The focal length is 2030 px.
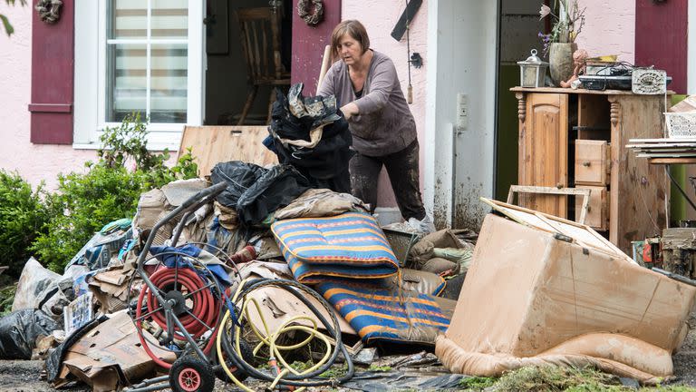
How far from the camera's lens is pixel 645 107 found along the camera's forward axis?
13689 millimetres

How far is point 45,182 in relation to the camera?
18.3m

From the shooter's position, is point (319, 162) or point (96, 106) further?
point (96, 106)

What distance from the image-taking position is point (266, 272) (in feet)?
39.1

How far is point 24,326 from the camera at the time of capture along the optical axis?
41.9ft

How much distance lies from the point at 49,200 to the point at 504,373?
322 inches

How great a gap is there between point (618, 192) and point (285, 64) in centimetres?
848

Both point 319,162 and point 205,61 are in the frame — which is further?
point 205,61

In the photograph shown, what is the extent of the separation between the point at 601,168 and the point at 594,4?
1.81 m

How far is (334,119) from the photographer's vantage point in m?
13.3

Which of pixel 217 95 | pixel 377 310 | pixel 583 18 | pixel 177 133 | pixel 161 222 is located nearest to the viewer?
pixel 161 222

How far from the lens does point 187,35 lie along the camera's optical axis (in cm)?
1857

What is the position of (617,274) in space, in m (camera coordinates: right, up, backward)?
(1.31, -0.38, -9.89)

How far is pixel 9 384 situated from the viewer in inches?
434

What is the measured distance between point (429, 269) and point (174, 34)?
5559 mm

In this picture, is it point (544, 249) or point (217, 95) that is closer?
point (544, 249)

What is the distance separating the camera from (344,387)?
9993 mm

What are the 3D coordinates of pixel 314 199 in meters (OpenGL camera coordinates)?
(-0.21, -0.02, -12.87)

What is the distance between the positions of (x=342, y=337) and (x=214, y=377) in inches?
81.8

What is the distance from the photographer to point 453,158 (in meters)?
16.5

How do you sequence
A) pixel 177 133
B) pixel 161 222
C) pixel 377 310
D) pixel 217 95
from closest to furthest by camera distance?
pixel 161 222
pixel 377 310
pixel 177 133
pixel 217 95

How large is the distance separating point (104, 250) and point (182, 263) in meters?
4.26

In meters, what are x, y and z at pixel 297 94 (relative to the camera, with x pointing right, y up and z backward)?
(-0.33, 0.66, -13.23)
